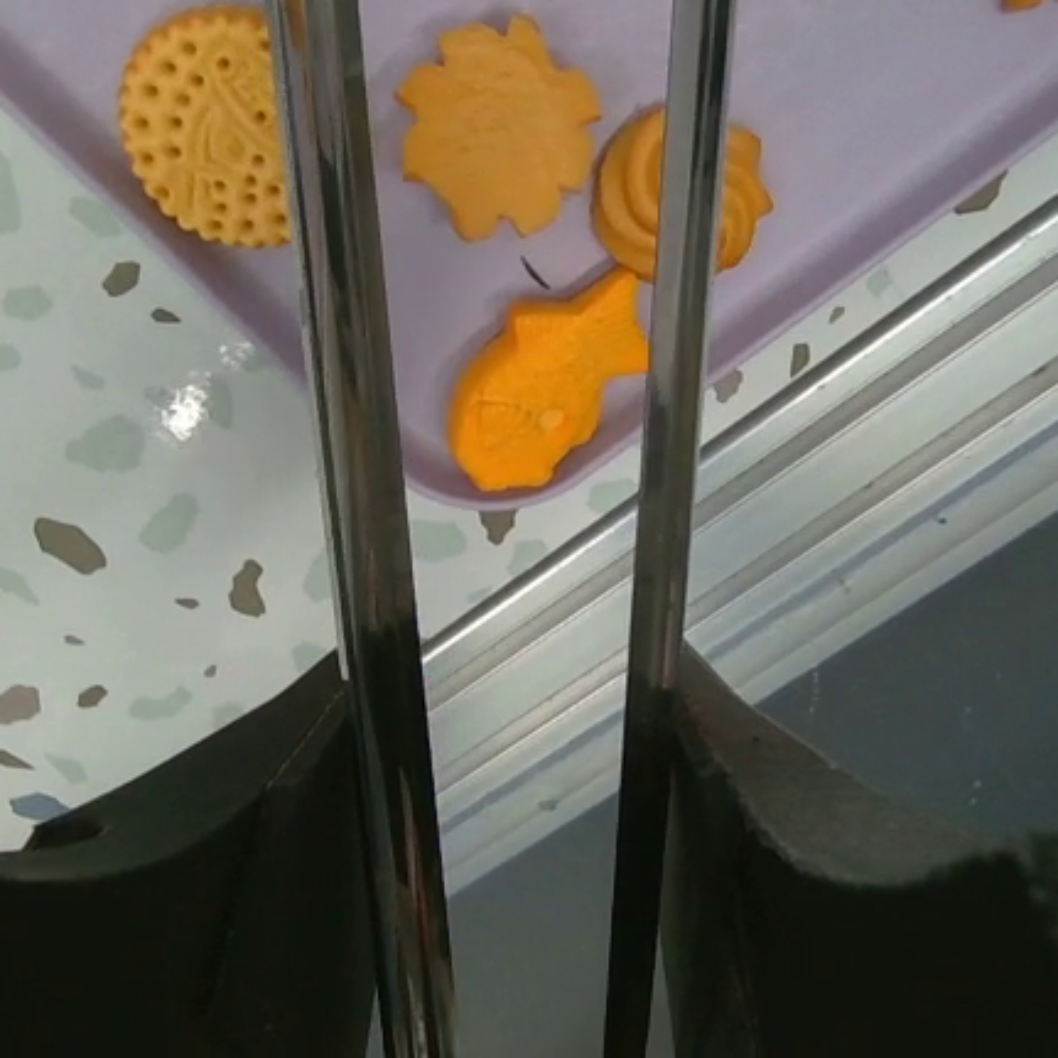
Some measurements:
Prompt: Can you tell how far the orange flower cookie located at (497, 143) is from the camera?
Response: Approx. 0.201 m

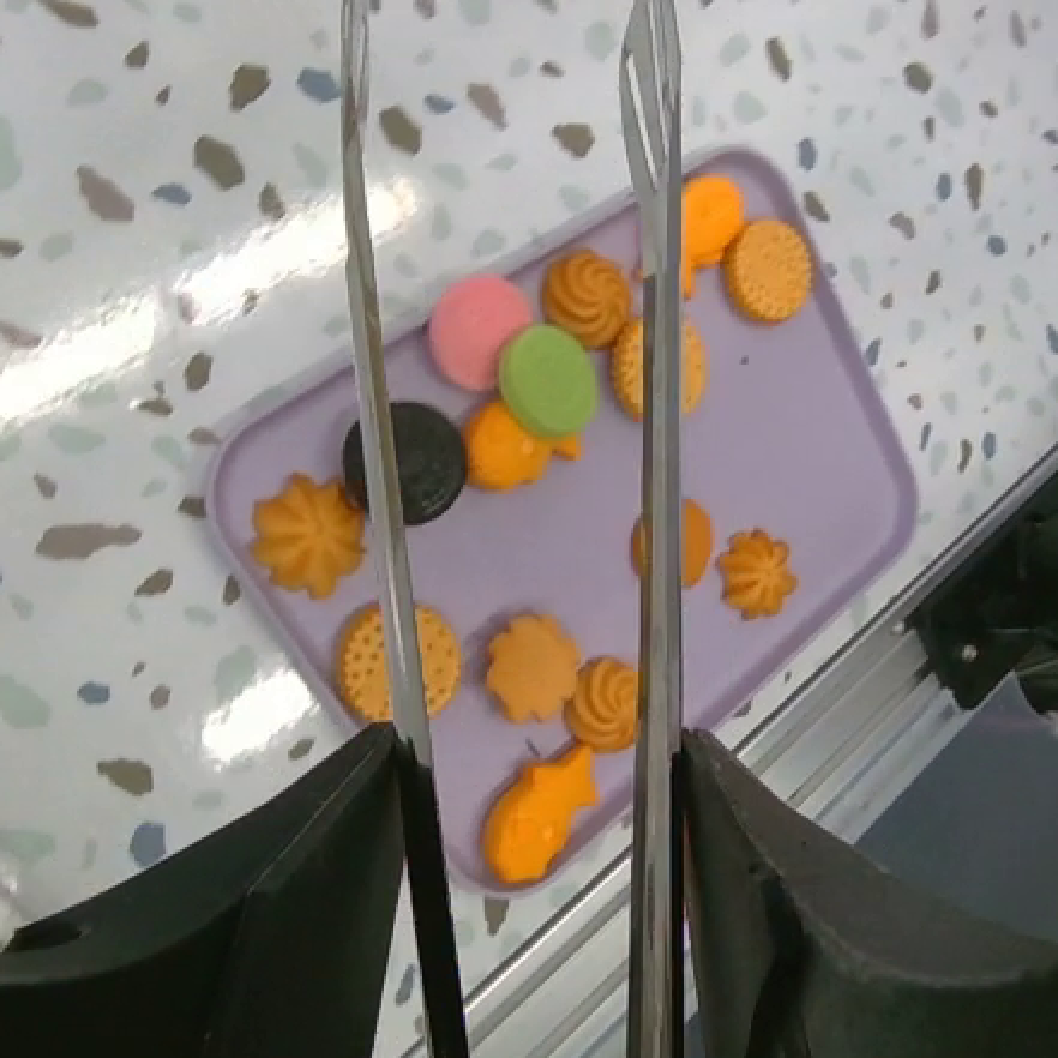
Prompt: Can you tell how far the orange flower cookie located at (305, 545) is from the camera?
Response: Approx. 0.334 m

